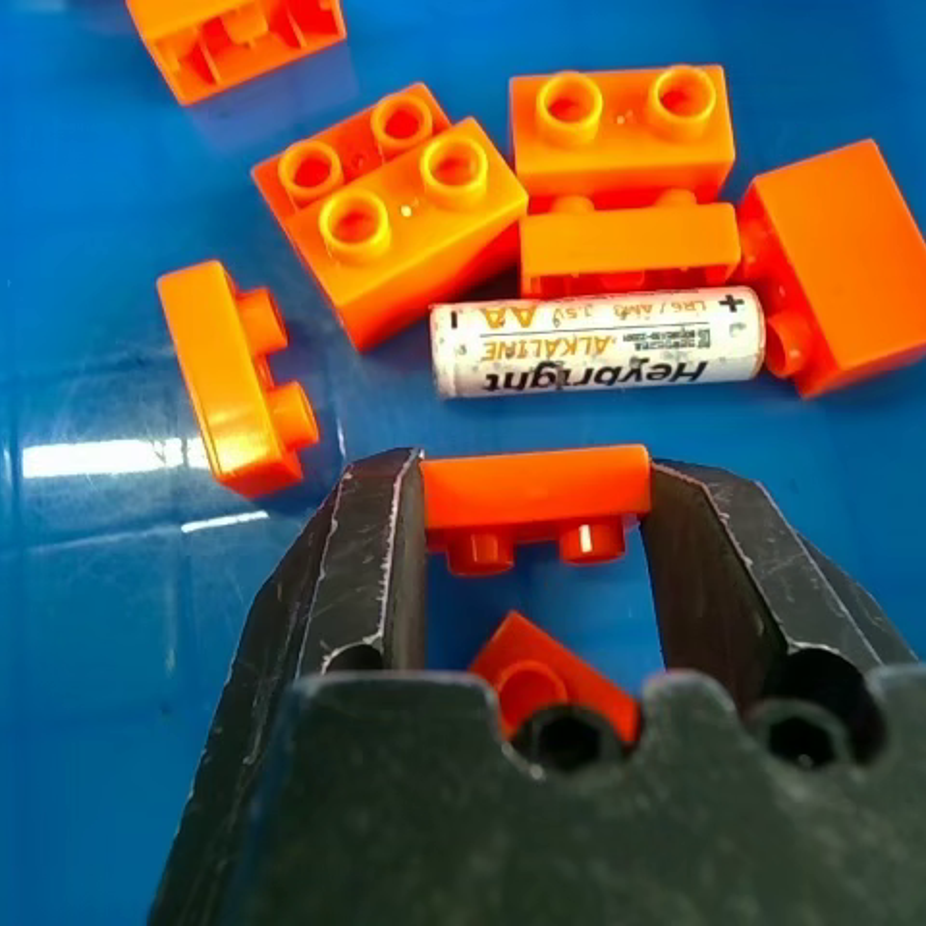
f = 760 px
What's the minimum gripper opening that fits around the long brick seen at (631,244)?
1.1 cm
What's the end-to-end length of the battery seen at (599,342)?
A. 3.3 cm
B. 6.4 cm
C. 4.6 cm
C. 4.6 cm
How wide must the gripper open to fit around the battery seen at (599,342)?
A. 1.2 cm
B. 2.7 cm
A. 1.2 cm
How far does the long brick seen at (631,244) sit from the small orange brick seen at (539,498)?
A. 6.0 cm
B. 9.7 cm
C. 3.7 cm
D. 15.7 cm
C. 3.7 cm
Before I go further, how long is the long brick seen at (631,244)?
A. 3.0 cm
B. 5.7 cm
A. 3.0 cm
